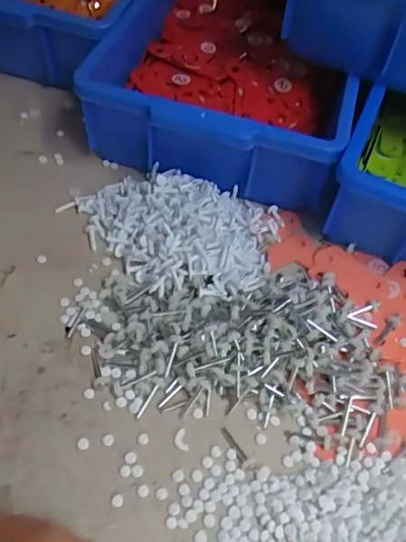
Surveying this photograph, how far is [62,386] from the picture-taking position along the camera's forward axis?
37.8cm

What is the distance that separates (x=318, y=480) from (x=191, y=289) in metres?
0.172

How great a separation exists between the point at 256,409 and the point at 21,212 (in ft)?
0.884

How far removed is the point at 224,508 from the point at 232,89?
0.384 m

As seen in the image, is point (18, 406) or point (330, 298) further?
point (330, 298)

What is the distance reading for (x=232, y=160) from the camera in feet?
1.455

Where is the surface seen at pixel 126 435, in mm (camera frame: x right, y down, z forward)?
(-53, 114, 363)

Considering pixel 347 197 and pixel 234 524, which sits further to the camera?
pixel 347 197

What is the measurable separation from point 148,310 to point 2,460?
144 millimetres

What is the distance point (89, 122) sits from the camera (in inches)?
18.00

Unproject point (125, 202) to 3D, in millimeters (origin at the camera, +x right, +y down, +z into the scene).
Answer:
(-70, -62, 457)

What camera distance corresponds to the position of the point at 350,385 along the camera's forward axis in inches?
14.98

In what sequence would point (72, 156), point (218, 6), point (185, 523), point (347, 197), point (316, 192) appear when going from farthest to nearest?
1. point (218, 6)
2. point (72, 156)
3. point (316, 192)
4. point (347, 197)
5. point (185, 523)

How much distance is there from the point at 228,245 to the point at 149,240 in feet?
0.222

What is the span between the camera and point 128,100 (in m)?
0.420

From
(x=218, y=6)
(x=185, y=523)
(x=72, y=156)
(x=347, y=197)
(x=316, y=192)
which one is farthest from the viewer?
(x=218, y=6)

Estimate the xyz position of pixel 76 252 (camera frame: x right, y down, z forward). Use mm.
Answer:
(-110, -16, 443)

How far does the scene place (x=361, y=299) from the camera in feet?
1.389

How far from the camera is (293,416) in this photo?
378mm

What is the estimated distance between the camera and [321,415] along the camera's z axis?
1.243ft

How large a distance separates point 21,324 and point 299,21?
0.359m

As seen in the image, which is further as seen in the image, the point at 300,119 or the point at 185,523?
the point at 300,119

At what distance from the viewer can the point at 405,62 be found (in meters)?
0.429
